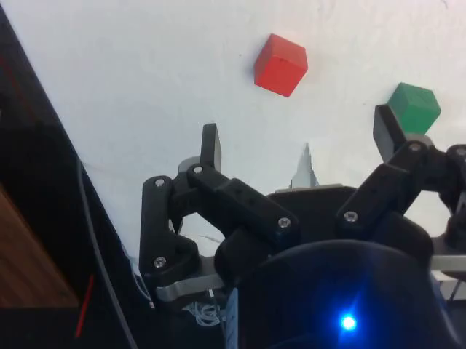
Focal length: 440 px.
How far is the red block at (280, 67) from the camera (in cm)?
54.8
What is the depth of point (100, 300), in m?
1.207
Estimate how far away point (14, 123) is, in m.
1.380
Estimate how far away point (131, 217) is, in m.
0.832
